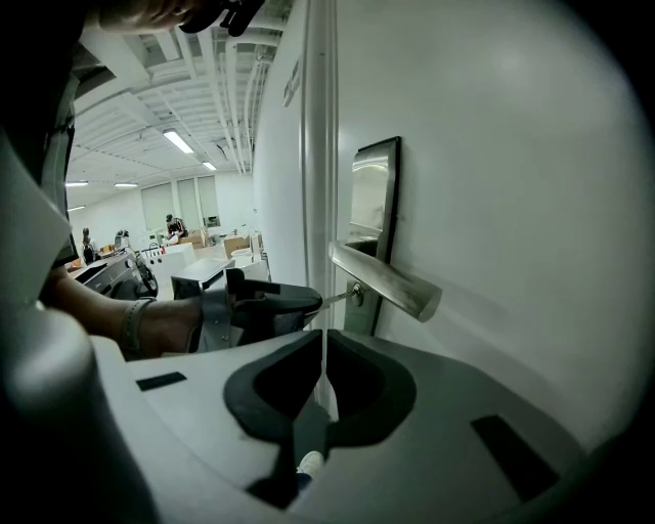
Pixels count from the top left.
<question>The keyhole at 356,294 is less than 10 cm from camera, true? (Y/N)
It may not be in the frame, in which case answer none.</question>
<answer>N.</answer>
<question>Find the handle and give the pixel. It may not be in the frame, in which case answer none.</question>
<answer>387,280</answer>
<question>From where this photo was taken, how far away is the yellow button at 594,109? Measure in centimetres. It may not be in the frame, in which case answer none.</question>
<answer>none</answer>
